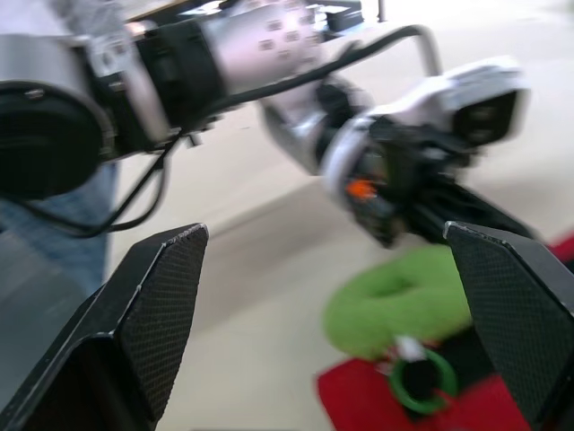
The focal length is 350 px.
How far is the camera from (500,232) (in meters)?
0.08

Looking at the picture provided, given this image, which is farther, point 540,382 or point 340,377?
point 340,377

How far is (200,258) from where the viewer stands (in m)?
0.10

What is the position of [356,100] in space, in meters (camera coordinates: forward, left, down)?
(0.211, -0.041, -0.071)

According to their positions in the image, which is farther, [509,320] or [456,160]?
[456,160]

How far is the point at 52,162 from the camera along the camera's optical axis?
0.634ft

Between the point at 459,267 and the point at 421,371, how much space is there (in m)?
0.08

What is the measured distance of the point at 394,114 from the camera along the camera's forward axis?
19.5 centimetres

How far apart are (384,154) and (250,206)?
5.84 inches

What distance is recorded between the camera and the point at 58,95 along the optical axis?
17.9cm

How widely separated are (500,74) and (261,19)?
14.4 centimetres

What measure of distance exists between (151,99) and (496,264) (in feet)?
0.68

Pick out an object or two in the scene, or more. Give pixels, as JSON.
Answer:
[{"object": "small ring", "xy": [413, 382]}]

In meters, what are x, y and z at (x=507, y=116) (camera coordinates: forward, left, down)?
(0.189, -0.119, -0.055)

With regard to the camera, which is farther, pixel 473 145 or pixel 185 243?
pixel 473 145

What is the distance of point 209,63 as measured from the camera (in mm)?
219

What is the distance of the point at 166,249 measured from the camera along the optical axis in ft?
0.25

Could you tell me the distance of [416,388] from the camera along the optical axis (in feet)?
0.50
